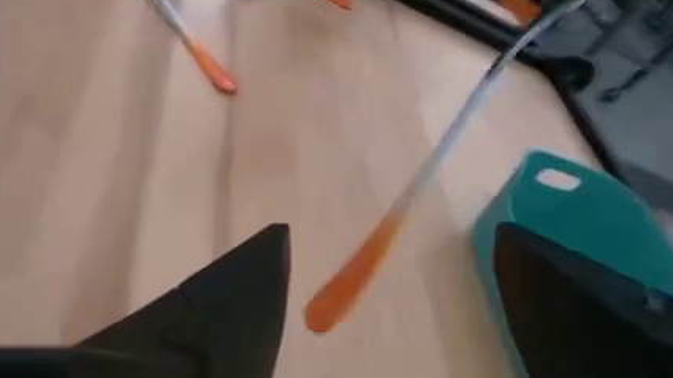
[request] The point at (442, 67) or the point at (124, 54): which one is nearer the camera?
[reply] the point at (124, 54)
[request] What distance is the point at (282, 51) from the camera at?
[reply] 44.3 centimeters.
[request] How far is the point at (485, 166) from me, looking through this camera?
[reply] It's 49.3 centimeters away.
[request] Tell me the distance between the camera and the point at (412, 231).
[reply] I'd estimate 38.0 centimeters.
